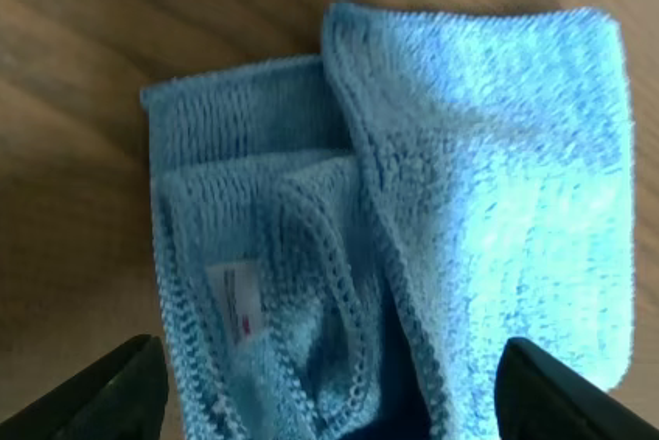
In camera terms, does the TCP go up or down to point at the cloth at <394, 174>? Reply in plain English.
Looks like up.
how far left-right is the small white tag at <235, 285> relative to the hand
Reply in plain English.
From here, 19 mm left.
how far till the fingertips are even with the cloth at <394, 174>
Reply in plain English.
Roughly 36 mm.
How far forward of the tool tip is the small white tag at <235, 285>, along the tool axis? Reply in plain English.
I'd say 18 mm.
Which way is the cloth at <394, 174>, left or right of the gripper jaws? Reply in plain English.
For the cloth at <394, 174>, it's right.
